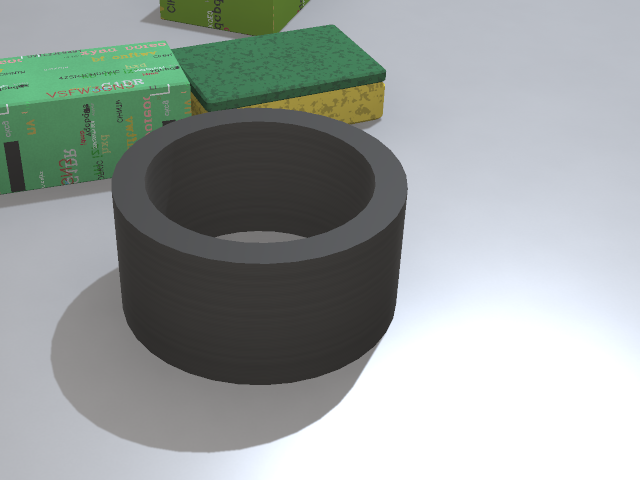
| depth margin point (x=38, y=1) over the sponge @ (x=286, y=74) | 0.122 meters |
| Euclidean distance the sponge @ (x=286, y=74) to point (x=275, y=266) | 0.173 meters |
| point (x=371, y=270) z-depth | 0.320 meters |
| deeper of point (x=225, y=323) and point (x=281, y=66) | point (x=281, y=66) |
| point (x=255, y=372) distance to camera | 0.323 meters |
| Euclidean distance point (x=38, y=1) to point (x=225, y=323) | 0.333 meters |
